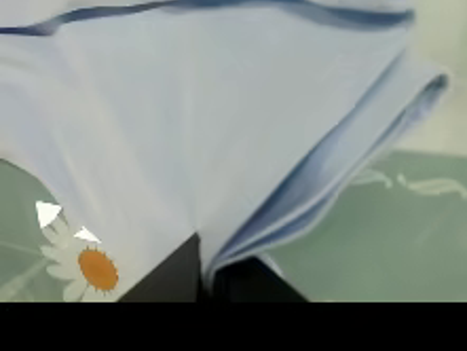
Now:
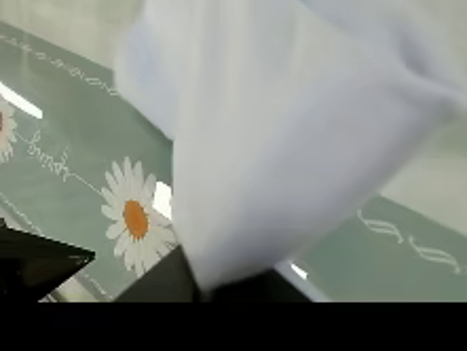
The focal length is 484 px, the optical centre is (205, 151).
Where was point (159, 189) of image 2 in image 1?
out of view
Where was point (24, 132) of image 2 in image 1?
out of view
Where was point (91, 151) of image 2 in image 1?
out of view
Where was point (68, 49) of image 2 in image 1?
out of view
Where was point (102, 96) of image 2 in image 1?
out of view
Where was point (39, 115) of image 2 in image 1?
out of view
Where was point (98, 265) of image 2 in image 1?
out of view
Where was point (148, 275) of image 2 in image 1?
on the gripper
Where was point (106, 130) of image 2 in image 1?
out of view
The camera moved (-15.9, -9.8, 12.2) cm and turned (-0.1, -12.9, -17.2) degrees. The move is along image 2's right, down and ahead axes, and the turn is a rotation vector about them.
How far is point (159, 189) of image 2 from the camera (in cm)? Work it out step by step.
In image 1: out of view, so can't triangulate
Estimated depth ≈ 46.3 cm
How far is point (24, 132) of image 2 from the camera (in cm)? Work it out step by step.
In image 1: out of view, so can't triangulate
Estimated depth ≈ 66.3 cm
